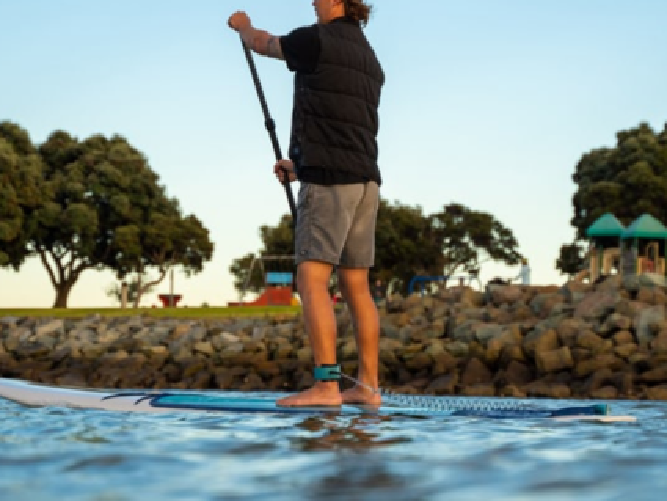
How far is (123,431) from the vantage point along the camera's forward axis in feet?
15.5

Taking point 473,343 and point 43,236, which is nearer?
point 473,343

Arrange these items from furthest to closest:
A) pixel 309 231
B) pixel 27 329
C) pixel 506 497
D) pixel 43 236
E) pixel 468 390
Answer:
1. pixel 43 236
2. pixel 27 329
3. pixel 468 390
4. pixel 309 231
5. pixel 506 497

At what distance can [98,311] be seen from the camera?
1370 inches

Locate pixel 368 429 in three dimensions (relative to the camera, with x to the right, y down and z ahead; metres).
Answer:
(0.14, 0.75, 4.99)

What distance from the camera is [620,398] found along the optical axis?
44.4 ft

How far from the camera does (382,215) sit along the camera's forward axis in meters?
62.0

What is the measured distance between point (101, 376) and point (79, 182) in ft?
94.3

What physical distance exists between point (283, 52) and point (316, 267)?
3.87 ft

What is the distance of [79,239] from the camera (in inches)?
1753

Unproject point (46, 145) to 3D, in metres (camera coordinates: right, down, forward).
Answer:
(-11.89, -4.35, 49.59)

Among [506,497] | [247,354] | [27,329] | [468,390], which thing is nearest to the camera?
[506,497]

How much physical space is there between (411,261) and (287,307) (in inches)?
998

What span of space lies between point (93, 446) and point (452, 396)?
10739 millimetres

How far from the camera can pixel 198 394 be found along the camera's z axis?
6.90 metres

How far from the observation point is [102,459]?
11.8 ft

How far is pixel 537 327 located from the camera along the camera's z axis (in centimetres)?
1646

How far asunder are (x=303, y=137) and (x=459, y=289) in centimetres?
1494

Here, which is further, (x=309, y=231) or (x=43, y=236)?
(x=43, y=236)

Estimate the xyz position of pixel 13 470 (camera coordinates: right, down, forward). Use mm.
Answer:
(-891, 612, 3331)

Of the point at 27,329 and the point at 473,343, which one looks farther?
the point at 27,329

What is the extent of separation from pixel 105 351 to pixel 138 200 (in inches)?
1110

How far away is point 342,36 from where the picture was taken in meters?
6.55
